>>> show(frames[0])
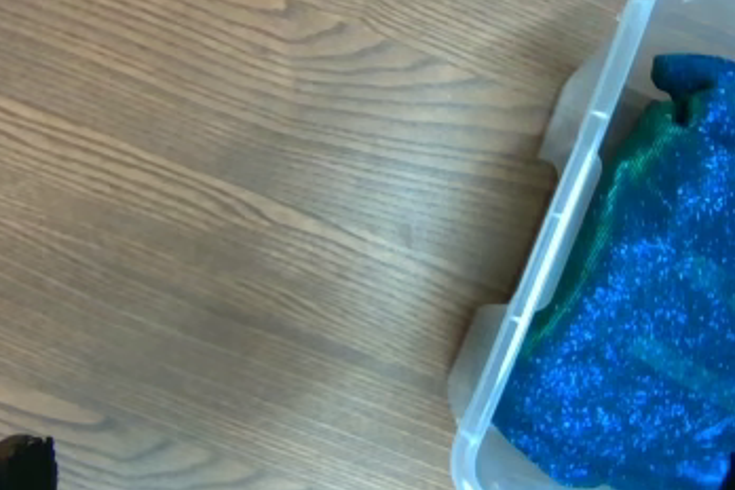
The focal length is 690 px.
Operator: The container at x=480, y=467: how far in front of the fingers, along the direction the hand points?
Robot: The container at x=480, y=467: 16.6 cm.
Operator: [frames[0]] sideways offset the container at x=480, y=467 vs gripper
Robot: Around 4.5 cm to the right.
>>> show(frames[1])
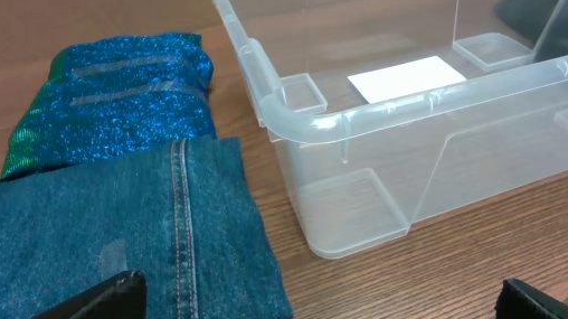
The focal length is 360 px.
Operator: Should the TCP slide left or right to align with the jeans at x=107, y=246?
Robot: Left, that's it.
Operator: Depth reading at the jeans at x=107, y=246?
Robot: 20.5 cm from the camera.
